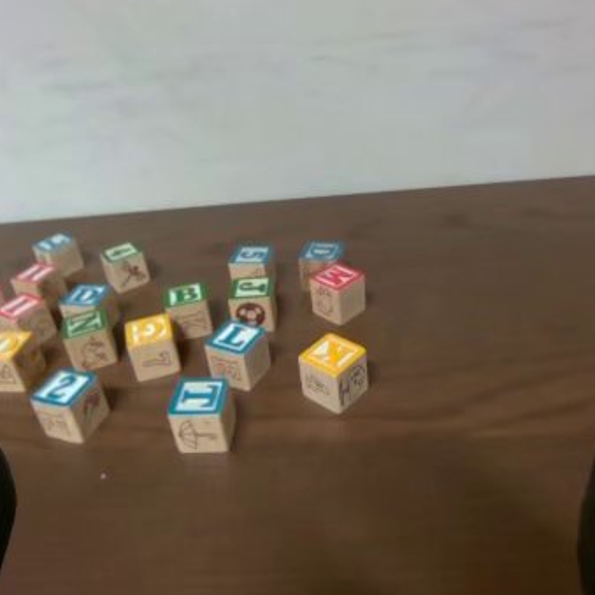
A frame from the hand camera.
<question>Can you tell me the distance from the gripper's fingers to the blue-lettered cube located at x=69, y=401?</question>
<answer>0.267 meters</answer>
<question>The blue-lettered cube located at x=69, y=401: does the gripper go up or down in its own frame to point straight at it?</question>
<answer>down</answer>
